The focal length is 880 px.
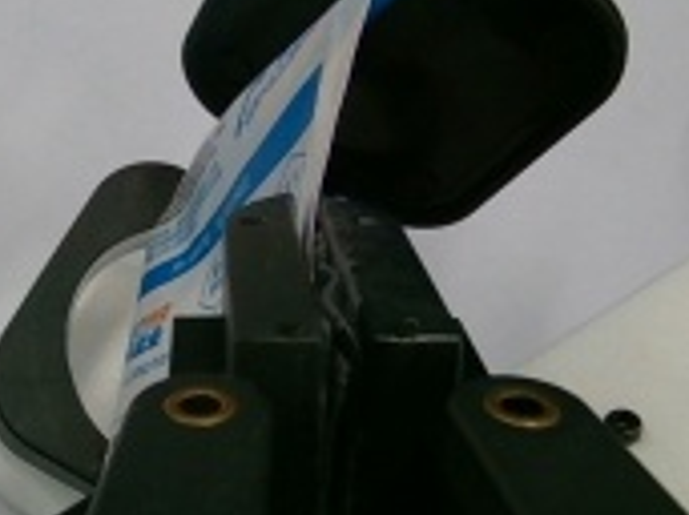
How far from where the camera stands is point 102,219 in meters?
0.188

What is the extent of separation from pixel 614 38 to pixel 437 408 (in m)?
0.103

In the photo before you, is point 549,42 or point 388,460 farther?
point 549,42

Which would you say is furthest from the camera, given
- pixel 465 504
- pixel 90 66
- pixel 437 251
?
pixel 437 251

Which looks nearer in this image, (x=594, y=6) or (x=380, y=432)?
(x=380, y=432)

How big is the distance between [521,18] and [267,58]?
0.166 ft

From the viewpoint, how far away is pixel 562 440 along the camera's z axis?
0.242ft

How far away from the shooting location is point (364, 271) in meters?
0.095

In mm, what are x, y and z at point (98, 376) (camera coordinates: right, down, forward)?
(-53, 26, 182)

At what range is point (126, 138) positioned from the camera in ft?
0.951

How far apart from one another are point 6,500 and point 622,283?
0.811 ft

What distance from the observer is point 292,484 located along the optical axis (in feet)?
0.271

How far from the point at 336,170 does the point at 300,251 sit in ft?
0.327

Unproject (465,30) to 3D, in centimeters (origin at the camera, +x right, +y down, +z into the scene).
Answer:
(2.2, -4.3, 16.9)

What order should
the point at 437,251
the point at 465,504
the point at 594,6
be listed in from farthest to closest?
the point at 437,251
the point at 594,6
the point at 465,504

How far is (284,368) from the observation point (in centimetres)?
8.1

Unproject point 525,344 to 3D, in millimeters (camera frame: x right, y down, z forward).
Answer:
(64, 32, 330)

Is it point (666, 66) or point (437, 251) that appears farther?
point (666, 66)

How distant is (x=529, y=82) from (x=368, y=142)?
36mm

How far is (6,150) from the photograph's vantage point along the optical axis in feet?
0.884

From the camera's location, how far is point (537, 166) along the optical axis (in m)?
0.367

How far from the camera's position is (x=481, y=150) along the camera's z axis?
18.4cm

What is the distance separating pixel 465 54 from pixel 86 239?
0.087 metres
